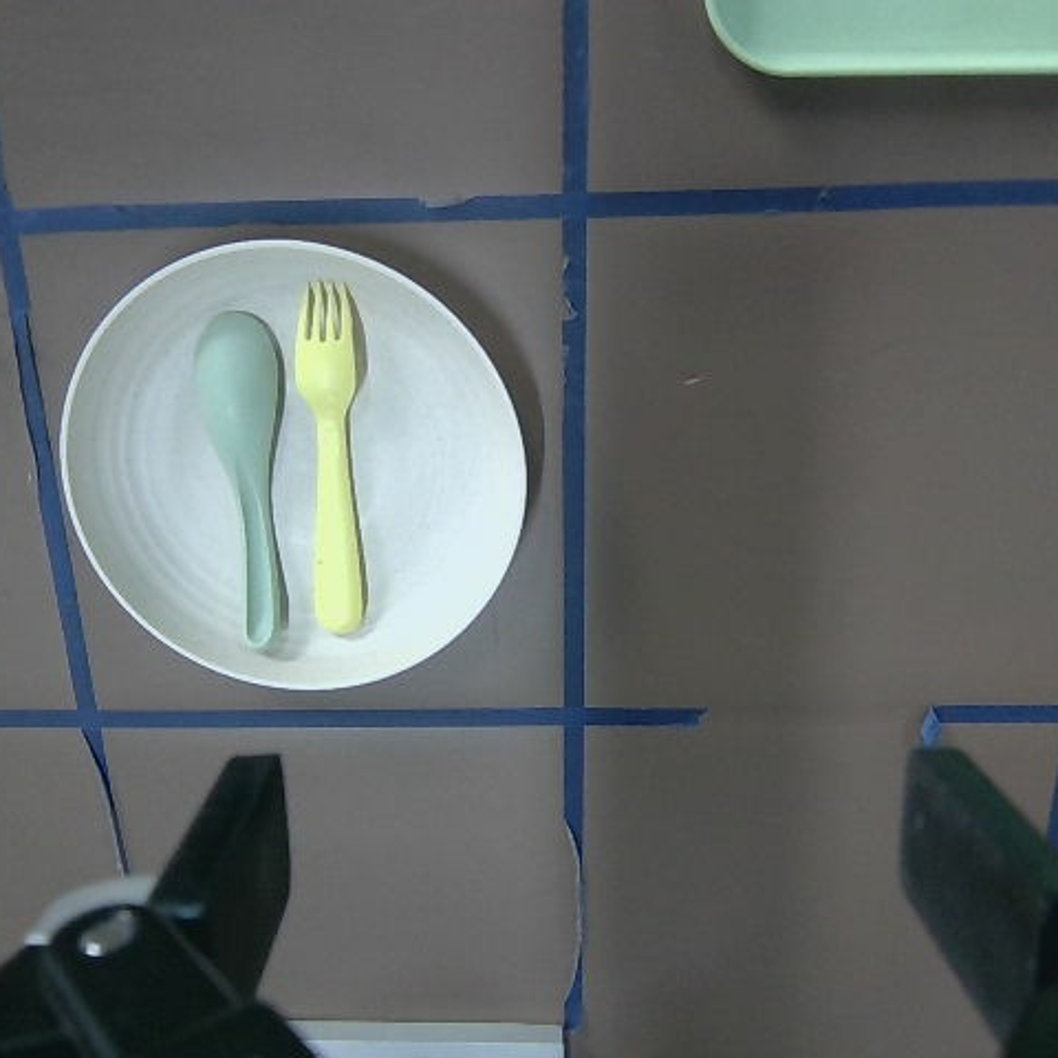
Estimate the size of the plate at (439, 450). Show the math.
True size: about 19.7 cm
Opposite edges: (80, 359), (503, 570)
Apparent size = sqrt((503 - 80)^2 + (570 - 359)^2) = 473 px
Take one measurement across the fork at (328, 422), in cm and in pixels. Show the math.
True size: about 15.5 cm
Opposite edges: (324, 282), (335, 633)
Apparent size = sqrt((335 - 324)^2 + (633 - 282)^2) = 351 px
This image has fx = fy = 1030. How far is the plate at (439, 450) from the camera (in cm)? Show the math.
Depth = focal length * true size / apparent size = 1030 * 19.7 / 473 = 42.9 cm
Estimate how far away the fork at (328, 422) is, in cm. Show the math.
Depth = focal length * true size / apparent size = 1030 * 15.5 / 351 = 45.5 cm
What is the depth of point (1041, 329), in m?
0.427
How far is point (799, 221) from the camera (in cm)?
41.7
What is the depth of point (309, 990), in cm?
55.7
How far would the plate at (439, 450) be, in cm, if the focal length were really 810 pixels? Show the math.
Depth = focal length * true size / apparent size = 810 * 19.7 / 473 = 33.7 cm
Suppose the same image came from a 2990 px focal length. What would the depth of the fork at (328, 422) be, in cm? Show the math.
Depth = focal length * true size / apparent size = 2990 * 15.5 / 351 = 132.0 cm
